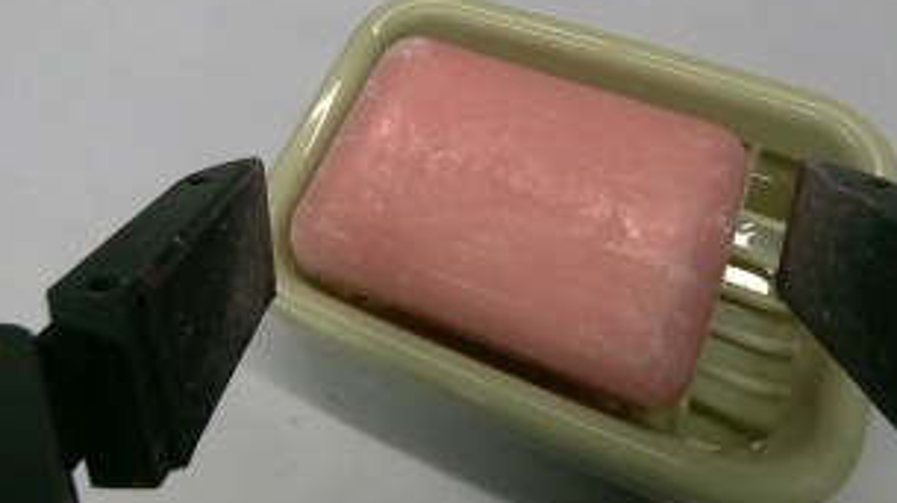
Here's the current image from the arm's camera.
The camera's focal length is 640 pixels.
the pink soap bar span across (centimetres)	5.1
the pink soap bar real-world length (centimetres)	7.5
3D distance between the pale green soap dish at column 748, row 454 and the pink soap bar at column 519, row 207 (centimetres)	6.0
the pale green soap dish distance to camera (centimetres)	11.3
